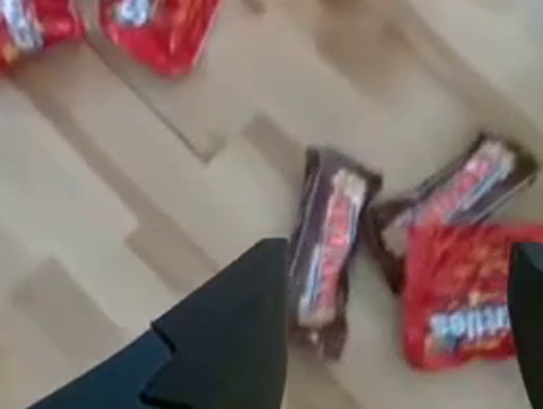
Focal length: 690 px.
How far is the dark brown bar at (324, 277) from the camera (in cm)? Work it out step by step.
Real span ≈ 9.5 cm
Edges: (313, 346), (345, 156)
Span in pixels = √((345 − 313)² + (346 − 156)²) = 193 px
Depth = focal length × real span / span in pixels = 690 × 9.5 / 193 = 34.0 cm
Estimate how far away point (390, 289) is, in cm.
35.1
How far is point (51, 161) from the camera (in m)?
0.364
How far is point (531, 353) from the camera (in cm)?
9.8
